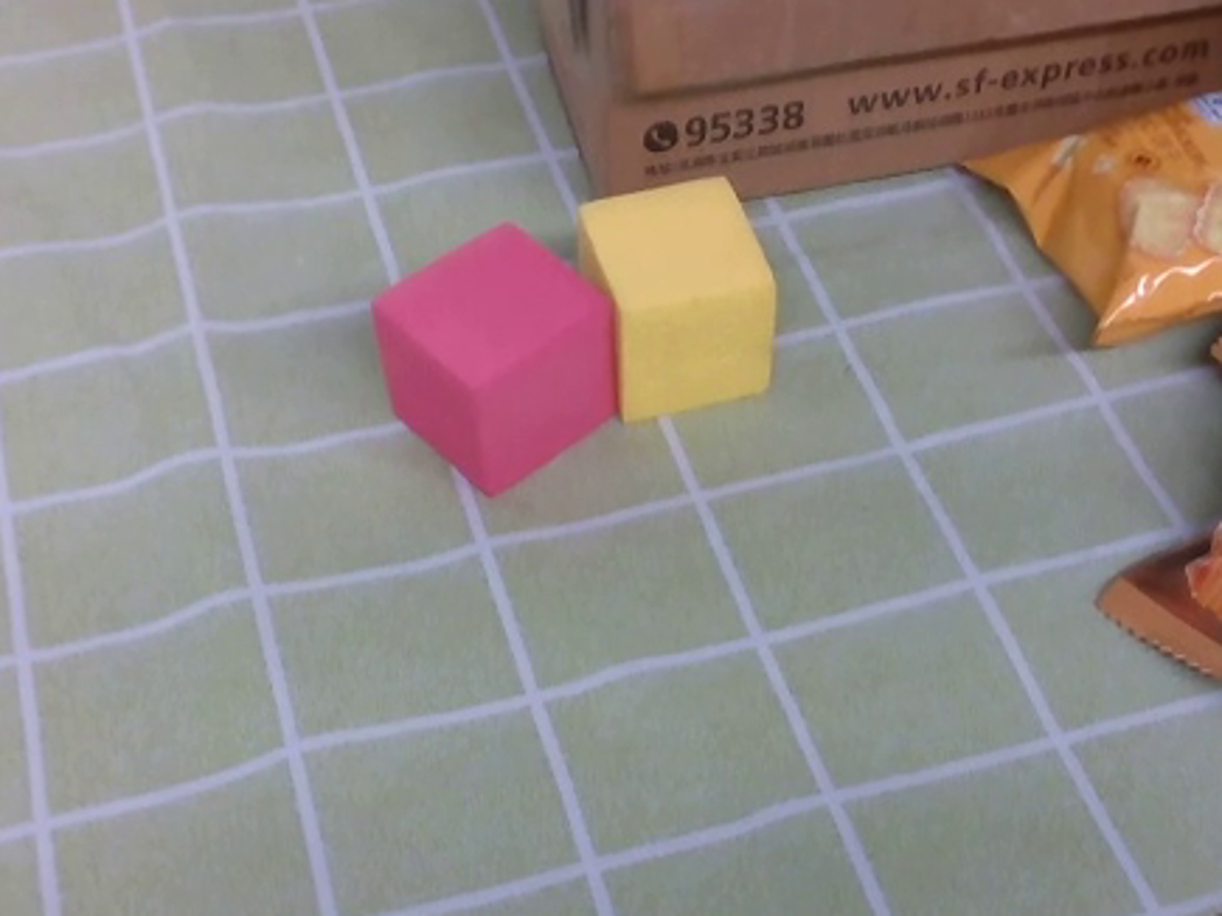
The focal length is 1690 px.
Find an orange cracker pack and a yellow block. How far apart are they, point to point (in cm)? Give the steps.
Orange cracker pack: at (1181, 214), depth: about 40.0 cm
Yellow block: at (675, 251), depth: about 37.7 cm
Difference across the image: about 11.9 cm
Depth difference = 40.0 - 37.7 = 2.3 cm
Straight-line distance = sqrt(difference across the image^2 + depth difference^2) = sqrt(11.9^2 + 2.3^2) = 12.1 cm
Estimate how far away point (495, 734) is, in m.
0.344
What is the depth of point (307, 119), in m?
0.463
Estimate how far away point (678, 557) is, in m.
0.372
